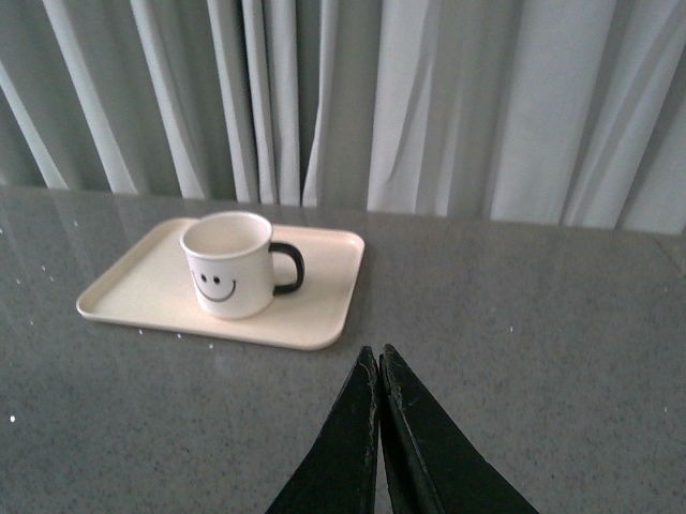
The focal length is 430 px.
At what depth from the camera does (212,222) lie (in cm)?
48.0

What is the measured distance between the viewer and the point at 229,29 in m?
0.561

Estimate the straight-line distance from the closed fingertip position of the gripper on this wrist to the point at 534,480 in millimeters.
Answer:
288

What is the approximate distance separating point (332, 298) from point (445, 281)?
143 millimetres

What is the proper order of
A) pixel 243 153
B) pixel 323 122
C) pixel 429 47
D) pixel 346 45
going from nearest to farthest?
pixel 429 47 < pixel 346 45 < pixel 323 122 < pixel 243 153

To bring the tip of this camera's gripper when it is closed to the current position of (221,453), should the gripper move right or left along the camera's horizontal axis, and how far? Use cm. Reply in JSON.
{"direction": "left", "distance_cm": 10.4}

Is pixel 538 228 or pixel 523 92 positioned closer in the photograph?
pixel 523 92

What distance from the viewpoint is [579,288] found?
51.3cm

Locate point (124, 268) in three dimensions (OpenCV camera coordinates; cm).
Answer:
(-28.1, 0.8, 54.6)

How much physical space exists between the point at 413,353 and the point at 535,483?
0.151m

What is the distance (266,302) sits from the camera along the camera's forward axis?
1.547 feet

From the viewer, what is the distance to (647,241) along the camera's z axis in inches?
23.88

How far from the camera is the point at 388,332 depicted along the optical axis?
1.481ft

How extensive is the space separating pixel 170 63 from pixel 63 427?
49.4 centimetres

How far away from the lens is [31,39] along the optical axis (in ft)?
2.139

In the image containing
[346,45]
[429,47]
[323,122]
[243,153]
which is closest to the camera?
[429,47]

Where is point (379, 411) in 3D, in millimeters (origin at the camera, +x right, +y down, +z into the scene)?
(7, 30, 84)

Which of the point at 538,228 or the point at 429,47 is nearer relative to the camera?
the point at 429,47

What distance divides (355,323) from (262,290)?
0.349 feet

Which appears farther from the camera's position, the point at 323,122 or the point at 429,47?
the point at 323,122

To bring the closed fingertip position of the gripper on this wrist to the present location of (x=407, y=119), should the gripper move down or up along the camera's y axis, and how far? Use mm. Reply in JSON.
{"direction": "up", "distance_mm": 214}

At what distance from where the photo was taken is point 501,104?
569 millimetres

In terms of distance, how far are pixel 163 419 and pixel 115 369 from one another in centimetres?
8.7

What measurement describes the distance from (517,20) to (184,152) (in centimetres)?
50.9

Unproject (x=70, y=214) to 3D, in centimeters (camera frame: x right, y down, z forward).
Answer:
(-44.2, -7.7, 68.5)

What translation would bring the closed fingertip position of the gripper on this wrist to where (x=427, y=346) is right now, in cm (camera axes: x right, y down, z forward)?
(7.7, 6.3, 33.2)

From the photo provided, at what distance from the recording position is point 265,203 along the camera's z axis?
72.2cm
